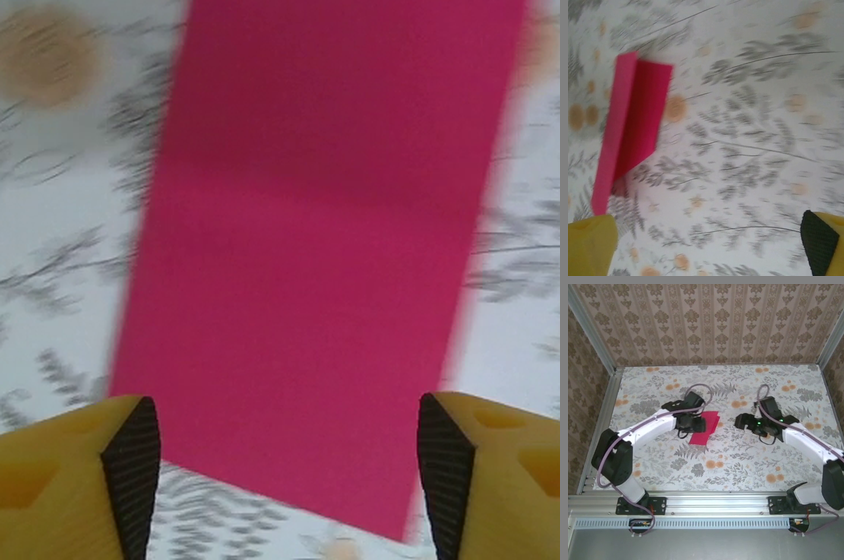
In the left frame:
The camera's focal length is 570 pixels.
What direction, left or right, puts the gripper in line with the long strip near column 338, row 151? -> right
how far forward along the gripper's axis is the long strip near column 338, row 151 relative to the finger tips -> 93 millimeters
